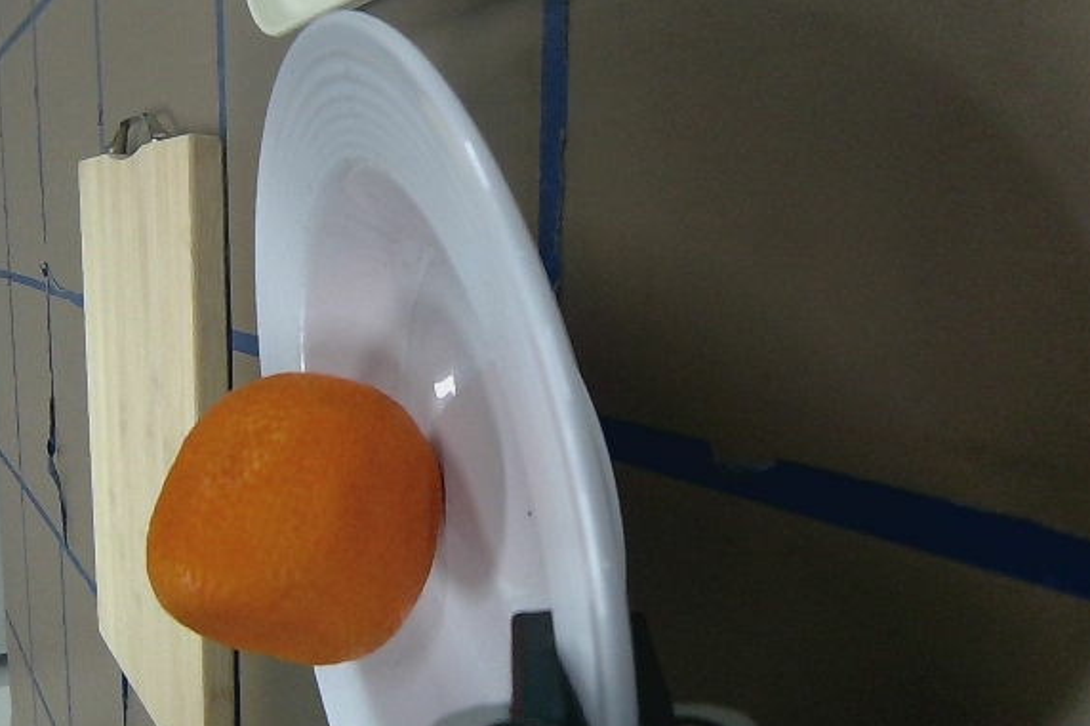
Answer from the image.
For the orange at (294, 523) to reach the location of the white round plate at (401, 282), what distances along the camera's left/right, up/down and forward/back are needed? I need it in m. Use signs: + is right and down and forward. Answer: (0.02, -0.06, 0.03)
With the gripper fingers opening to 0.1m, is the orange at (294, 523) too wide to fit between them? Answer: No.
